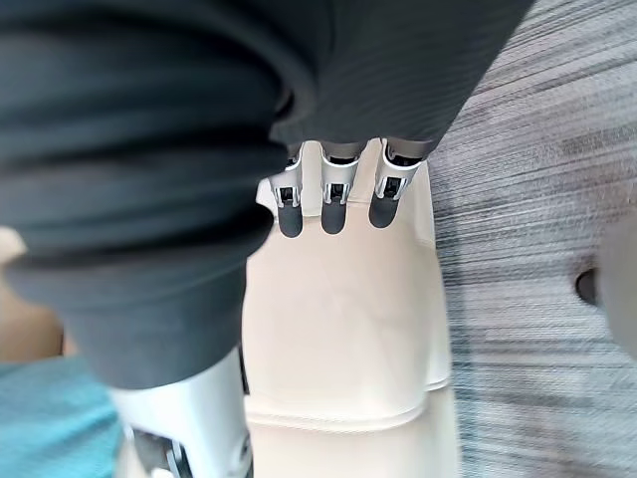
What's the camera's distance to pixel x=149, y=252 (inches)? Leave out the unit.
2.0
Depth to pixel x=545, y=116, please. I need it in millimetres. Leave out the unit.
492
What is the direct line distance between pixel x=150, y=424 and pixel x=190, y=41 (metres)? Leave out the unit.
0.071
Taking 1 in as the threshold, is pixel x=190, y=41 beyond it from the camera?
yes
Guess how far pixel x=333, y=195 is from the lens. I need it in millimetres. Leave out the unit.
167
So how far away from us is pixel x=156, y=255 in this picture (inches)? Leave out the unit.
2.0
